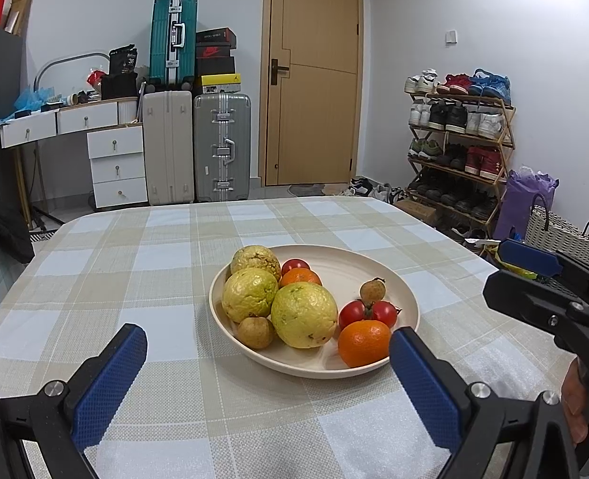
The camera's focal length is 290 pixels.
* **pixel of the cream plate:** (374, 267)
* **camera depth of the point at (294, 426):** 0.17m
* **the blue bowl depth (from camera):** not in view
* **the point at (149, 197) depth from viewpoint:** 1.89m
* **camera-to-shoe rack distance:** 1.74m
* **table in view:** yes
